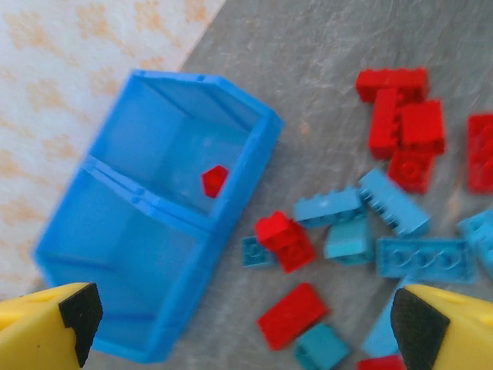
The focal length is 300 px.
Prompt: Would a move to the left bring the gripper in line with the flat red brick?
Options: Yes | No
Response: No

Prompt: Looking through the gripper camera, what's the vertical distance between the gripper's aim line and the flat red brick?
Options: down: 15.6 centimeters | up: 15.6 centimeters
Response: down: 15.6 centimeters

Prompt: The gripper must shift which way to line up with the bin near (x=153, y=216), left or right?
Options: left | right
Response: left

Prompt: distance from camera to the bin?
Options: 43.7 centimeters | 30.4 centimeters
Response: 30.4 centimeters

Prompt: Please estimate how far the flat red brick lies ahead of the gripper tips along its pointing axis.
Options: 100.2 centimeters | 26.1 centimeters | 13.3 centimeters | 51.1 centimeters
Response: 13.3 centimeters

